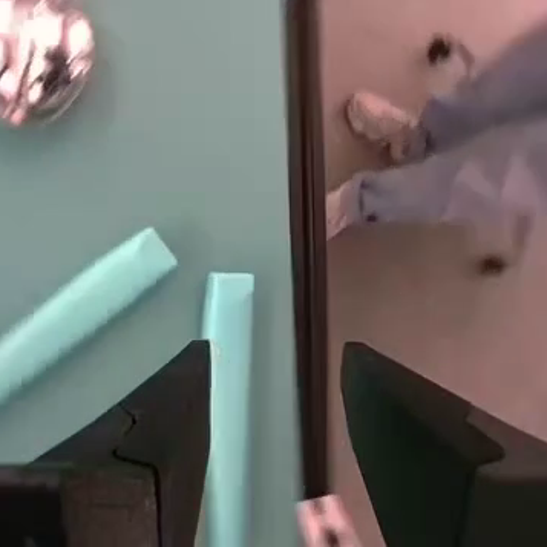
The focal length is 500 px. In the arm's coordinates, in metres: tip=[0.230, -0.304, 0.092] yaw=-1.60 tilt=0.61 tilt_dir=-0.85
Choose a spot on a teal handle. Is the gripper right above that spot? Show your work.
Teal handle: pixel (109, 285)
Spot straight below the gripper: (152, 336)
Error right in the image ≈ -0.019 m
Error up in the image ≈ 0.019 m
Image right, in the arm's axes = (cos(yaw), sin(yaw)) = (cos(-1.60), sin(-1.60)) = (-0.029, -1.000)
Image up, in the arm's axes = (-sin(yaw), cos(yaw)) = (1.000, -0.029)
Move = error right × image right + error up × image up = -0.019 × (-0.029, -1.000) + 0.019 × (1.000, -0.029) = (0.020, 0.018) m
Goal = tip + move = (0.230, -0.304) + (0.020, 0.018) = (0.250, -0.286) m
Length of the move = √(0.020² + 0.018²) = 0.027 m
Lined up (within 0.02 m)? 0.027 ≥ 0.02, so no
